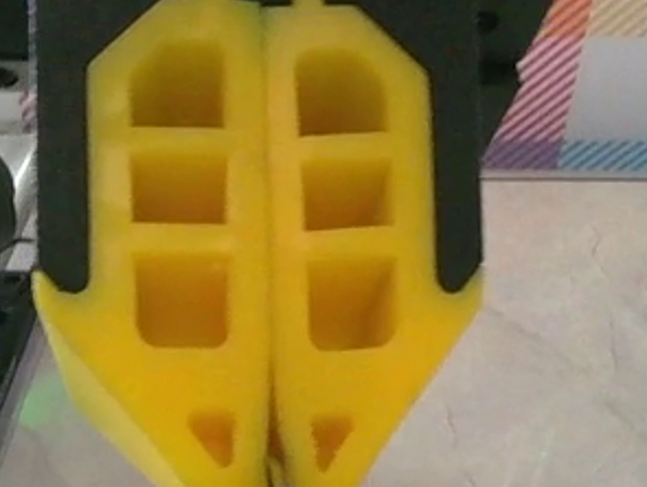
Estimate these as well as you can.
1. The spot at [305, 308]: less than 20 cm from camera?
Yes.
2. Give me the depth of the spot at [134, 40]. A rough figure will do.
10 cm.
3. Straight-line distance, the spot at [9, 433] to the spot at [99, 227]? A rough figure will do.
35 cm.
